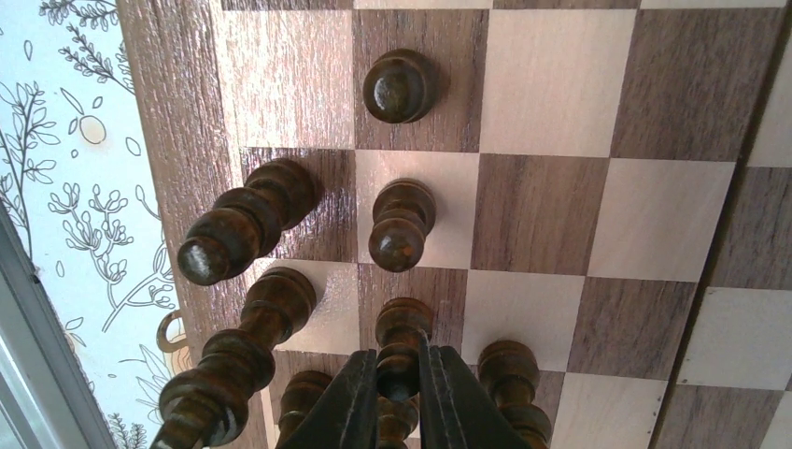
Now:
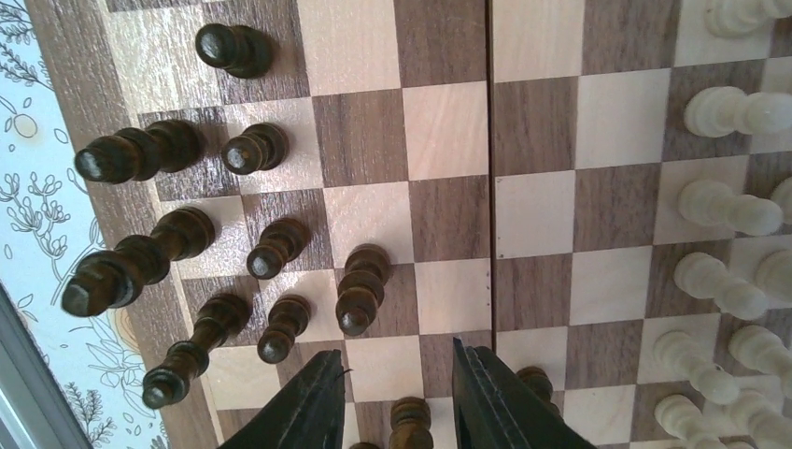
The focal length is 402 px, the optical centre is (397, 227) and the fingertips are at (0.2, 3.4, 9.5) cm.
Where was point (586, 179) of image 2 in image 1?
out of view
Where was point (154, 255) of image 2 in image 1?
[256, 361]
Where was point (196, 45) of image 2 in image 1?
[364, 88]
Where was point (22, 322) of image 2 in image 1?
[69, 344]
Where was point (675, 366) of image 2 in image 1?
out of view
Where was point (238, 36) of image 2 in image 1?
[421, 76]
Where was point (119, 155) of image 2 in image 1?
[237, 244]
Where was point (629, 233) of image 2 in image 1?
out of view
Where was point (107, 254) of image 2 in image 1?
[200, 375]
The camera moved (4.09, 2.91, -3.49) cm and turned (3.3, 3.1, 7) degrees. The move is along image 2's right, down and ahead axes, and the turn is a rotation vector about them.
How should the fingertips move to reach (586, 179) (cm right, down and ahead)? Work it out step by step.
In image 1: out of view, so can't triangulate
Estimated depth ≈ 13.9 cm
Right of the camera = (x − centre x) × depth / focal length = (586 − 397) × 13.9 / 402 = 6.5 cm
Down from the camera = (y − centre y) × depth / focal length = (179 − 227) × 13.9 / 402 = -1.7 cm
Offset = (right, down, depth) − fingertips = (6.5, -1.7, 13.9) − (0.2, 3.4, 9.5) = (6.3, -5.1, 4.4) cm
Would closing now pinch that exact spot? no
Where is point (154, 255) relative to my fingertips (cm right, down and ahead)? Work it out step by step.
In image 1: (256, 361)
Lens distortion: small
Without the rotation = (256, 361) rotated by (-3.3, -3.1, -7) degrees = (247, 409)
Shift in y = 409 − 255 = 154 px
Pixels from centre = 409 − 227 = 182 px
Depth = (focal length × move down − pixels from centre × move ahead) / shift = (402 × 2.91 − 182 × (-3.49)) / 154 = (1169.82 − (-635.18)) / 154 = 1805 / 154 = 11.7 cm
Right of the camera = (x − centre x) × depth / focal length = (154 − 397) × 11.7 / 402 = -7.1 cm
Down from the camera = (y − centre y) × depth / focal length = (255 − 227) × 11.7 / 402 = 0.8 cm
Offset = (right, down, depth) − fingertips = (-7.1, 0.8, 11.7) − (0.2, 3.4, 9.5) = (-7.3, -2.6, 2.2) cm
Would closing now pinch that exact spot? no
